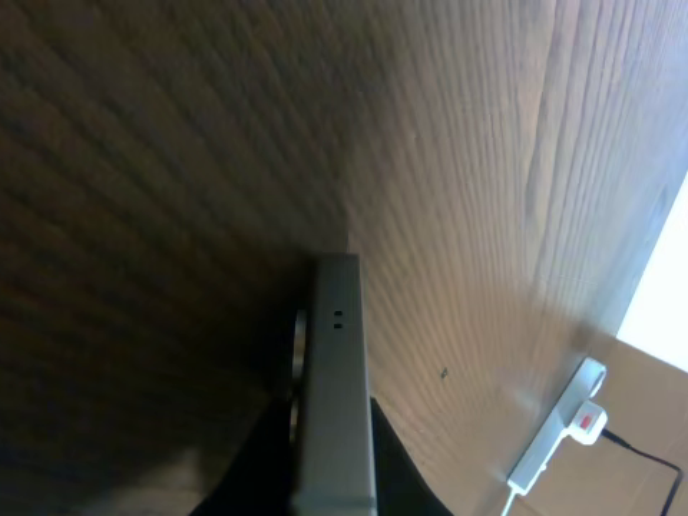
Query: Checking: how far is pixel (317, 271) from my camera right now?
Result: 8.6 centimetres
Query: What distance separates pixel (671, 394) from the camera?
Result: 96.9 centimetres
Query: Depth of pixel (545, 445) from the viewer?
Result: 61.8 centimetres
